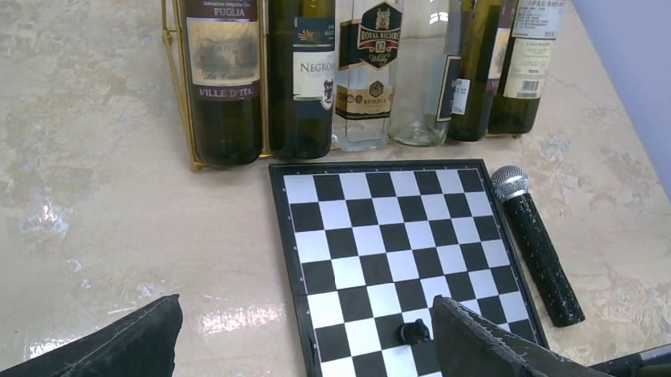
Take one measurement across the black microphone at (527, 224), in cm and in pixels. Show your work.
Actual size ≈ 22.6 cm
Opposite edges: (503, 167), (569, 325)
Size in the image = √((569 - 503)² + (325 - 167)²) = 171 px
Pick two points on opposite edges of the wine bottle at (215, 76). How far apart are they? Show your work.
Actual size ≈ 6.7 cm
Opposite edges: (190, 78), (259, 75)
Size in the image = √((259 - 190)² + (78 - 75)²) = 69 px
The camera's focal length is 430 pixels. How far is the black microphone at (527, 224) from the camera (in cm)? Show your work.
Distance from the camera = focal length × actual size / size in the image = 430 × 22.6 / 171 = 56.8 cm
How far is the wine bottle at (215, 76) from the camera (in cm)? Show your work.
Distance from the camera = focal length × actual size / size in the image = 430 × 6.7 / 69 = 41.8 cm
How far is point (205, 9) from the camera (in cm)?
38.0
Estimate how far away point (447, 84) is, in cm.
51.1
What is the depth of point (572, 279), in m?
0.615
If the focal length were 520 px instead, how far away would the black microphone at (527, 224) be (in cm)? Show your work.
Distance from the camera = focal length × actual size / size in the image = 520 × 22.6 / 171 = 68.7 cm
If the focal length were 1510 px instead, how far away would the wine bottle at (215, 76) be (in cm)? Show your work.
Distance from the camera = focal length × actual size / size in the image = 1510 × 6.7 / 69 = 146.6 cm
